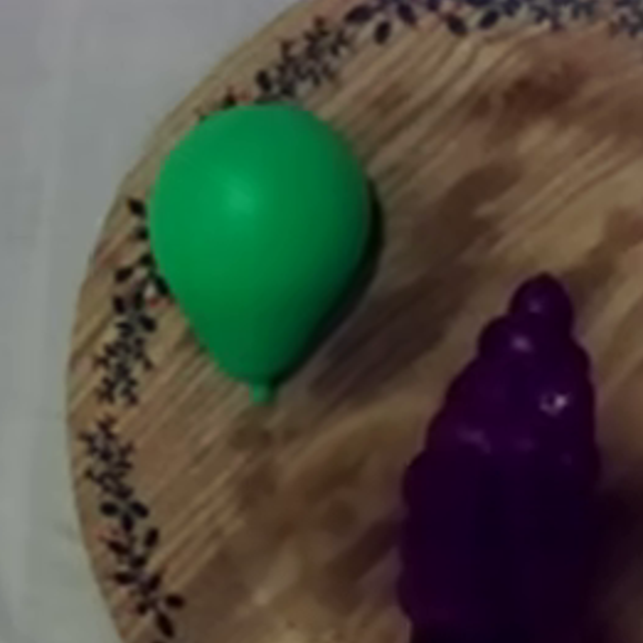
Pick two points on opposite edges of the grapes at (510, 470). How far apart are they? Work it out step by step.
Physical size ≈ 5.1 cm
Edges: (411, 466), (598, 475)
Size in pixels = sqrt((598 - 411)^2 + (475 - 466)^2) = 187 px
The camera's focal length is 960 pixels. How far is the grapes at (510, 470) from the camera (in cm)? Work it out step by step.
Distance from the camera = focal length * physical size / size in pixels = 960 * 5.1 / 187 = 26.2 cm
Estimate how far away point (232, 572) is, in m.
0.33
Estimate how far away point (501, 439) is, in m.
0.25
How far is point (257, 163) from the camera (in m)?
0.25
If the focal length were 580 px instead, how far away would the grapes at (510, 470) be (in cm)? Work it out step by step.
Distance from the camera = focal length * physical size / size in pixels = 580 * 5.1 / 187 = 15.8 cm
